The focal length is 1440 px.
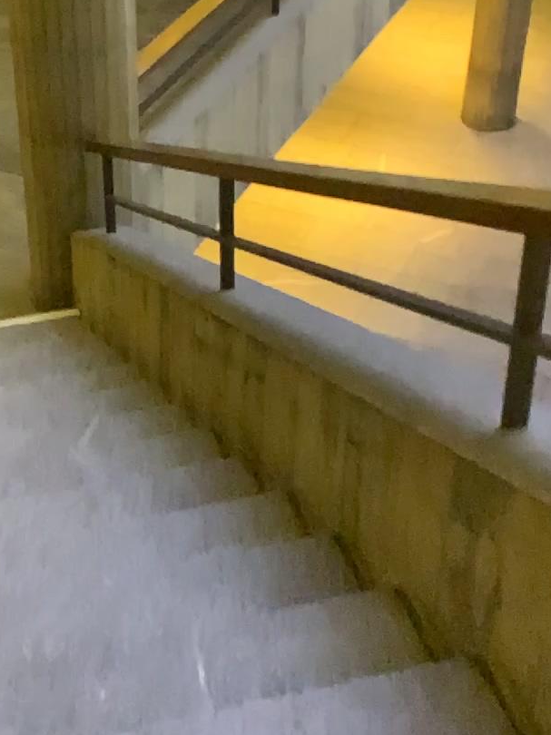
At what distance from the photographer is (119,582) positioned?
3.16 m

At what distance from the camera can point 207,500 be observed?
367 cm

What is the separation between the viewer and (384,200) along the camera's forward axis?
2.60 meters

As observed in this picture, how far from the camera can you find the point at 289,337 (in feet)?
11.2

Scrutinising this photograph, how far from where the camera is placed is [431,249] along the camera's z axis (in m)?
2.77

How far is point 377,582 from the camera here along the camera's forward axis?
2.98 meters

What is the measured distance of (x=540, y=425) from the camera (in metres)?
2.42

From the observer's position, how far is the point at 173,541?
339cm
